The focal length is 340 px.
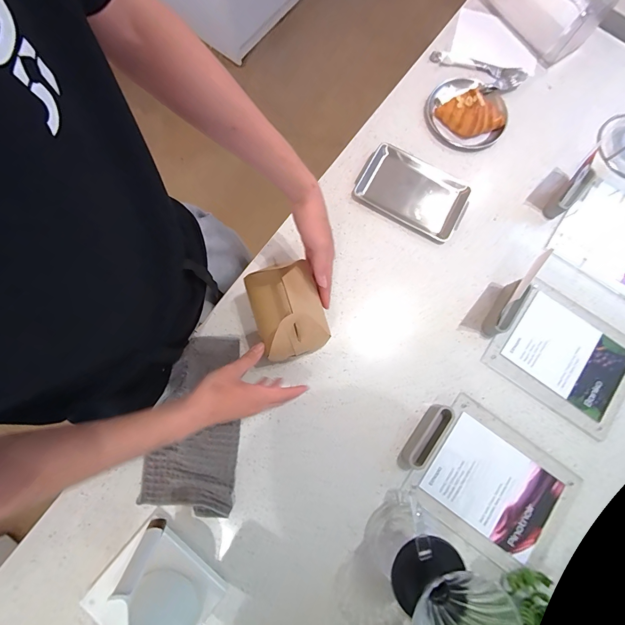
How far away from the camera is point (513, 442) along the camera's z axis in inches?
22.84

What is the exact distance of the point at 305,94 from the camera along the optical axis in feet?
6.547

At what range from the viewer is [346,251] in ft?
2.112

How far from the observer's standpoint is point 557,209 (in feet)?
2.089

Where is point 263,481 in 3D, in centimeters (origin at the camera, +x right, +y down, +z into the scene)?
(-8.1, 27.7, 55.8)

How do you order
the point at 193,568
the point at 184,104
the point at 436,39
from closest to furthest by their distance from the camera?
the point at 184,104
the point at 193,568
the point at 436,39

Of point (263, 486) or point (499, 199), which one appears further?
point (499, 199)

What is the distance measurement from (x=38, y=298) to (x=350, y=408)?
456 mm

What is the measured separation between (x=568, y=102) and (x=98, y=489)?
113.7 cm

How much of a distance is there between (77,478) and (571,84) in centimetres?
108.4

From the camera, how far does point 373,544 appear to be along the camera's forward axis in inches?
21.26

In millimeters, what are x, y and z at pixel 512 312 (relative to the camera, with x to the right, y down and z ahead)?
(346, 0, 588)

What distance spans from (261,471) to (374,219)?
19.52 inches

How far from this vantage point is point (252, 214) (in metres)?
1.143

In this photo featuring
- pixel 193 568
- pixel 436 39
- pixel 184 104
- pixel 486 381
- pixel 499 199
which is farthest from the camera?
pixel 436 39

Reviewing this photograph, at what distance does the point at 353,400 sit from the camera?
588 mm

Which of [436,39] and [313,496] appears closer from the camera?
[313,496]

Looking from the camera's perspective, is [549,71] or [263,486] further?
[549,71]

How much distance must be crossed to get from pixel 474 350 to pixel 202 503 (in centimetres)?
52.3

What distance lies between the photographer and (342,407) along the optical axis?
585 millimetres

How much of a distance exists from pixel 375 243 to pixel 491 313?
24.8 centimetres

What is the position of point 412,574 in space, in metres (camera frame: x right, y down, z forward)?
(0.128, 0.335, 0.434)

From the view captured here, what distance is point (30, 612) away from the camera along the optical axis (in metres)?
0.494
